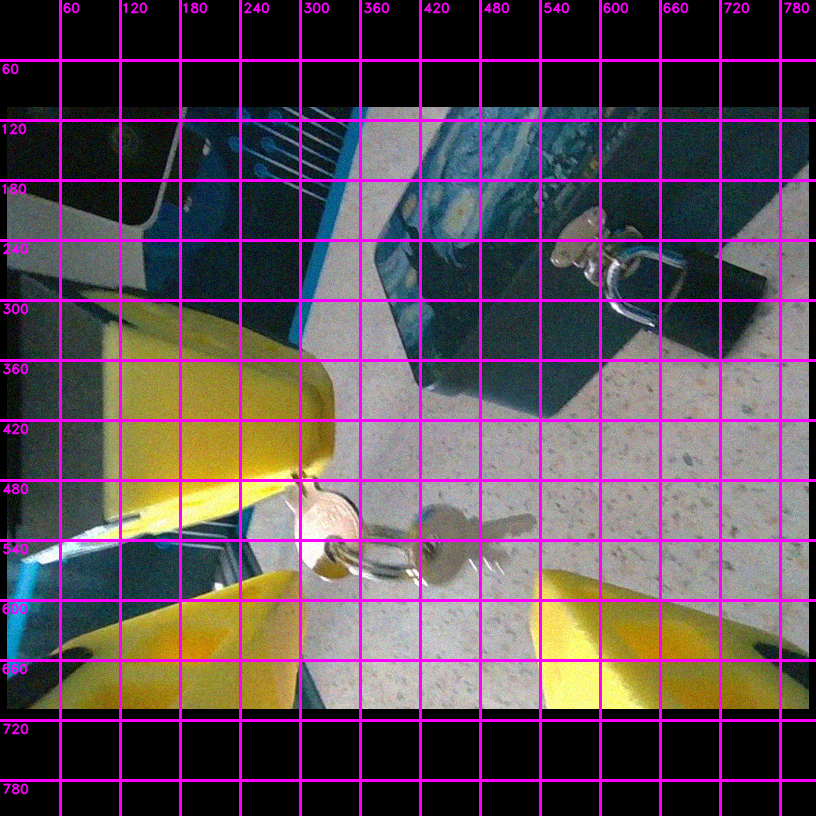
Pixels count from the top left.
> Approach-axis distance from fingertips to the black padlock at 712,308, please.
100 millimetres
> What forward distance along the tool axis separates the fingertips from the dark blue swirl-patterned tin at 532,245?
110 millimetres
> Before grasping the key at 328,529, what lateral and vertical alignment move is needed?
18 millimetres left; 6 millimetres up
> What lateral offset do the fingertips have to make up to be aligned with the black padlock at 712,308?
103 millimetres right
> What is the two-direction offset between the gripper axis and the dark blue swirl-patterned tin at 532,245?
41 millimetres right; 49 millimetres up
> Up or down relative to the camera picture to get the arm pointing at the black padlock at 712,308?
up
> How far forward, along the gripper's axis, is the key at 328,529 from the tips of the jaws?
12 millimetres
